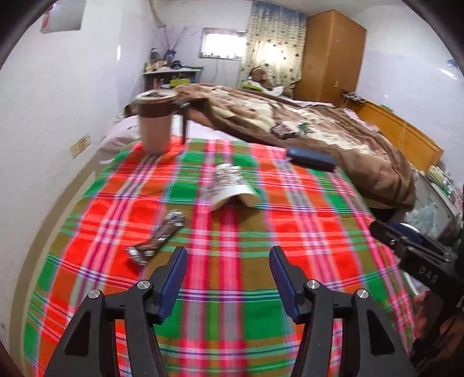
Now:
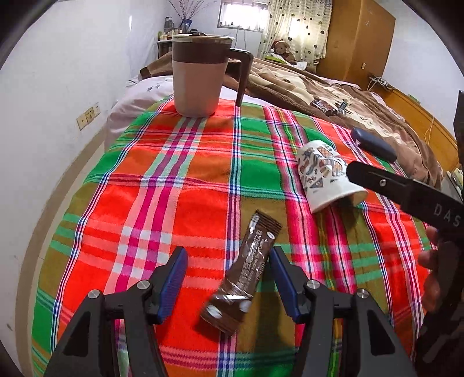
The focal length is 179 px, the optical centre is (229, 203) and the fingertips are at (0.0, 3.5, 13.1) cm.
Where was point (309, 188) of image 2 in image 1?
[211, 196]
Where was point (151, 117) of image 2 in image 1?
[126, 155]
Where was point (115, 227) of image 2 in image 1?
[98, 219]
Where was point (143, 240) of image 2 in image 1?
[111, 225]
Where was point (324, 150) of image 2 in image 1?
[224, 170]
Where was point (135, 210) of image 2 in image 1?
[109, 211]
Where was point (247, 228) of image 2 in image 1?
[164, 219]
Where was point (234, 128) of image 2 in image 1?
[177, 161]
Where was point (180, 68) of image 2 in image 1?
[142, 122]
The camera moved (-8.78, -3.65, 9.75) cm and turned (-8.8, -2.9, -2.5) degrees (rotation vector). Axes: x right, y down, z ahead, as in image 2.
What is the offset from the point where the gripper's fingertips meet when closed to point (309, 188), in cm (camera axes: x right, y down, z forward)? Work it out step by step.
Match in image 1: (211, 196)
Lens distortion: too large to triangulate
Depth ≈ 15.9 cm
Right of the camera ≈ 7.6 cm
Down from the camera ≈ -1.5 cm
Offset = (right, down, depth) - fingertips = (7.6, -1.5, 15.9) - (0.0, 3.5, 13.1) = (7.6, -5.0, 2.8) cm
If I closed now, would that point be between the fingertips? no
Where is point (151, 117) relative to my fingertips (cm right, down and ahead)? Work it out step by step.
Match in image 1: (126, 155)
Lens distortion: too large to triangulate
Depth ≈ 23.5 cm
Right of the camera ≈ -12.2 cm
Down from the camera ≈ -13.4 cm
Offset = (right, down, depth) - fingertips = (-12.2, -13.4, 23.5) - (0.0, 3.5, 13.1) = (-12.2, -16.9, 10.4) cm
If I closed now, would that point be between the fingertips? no
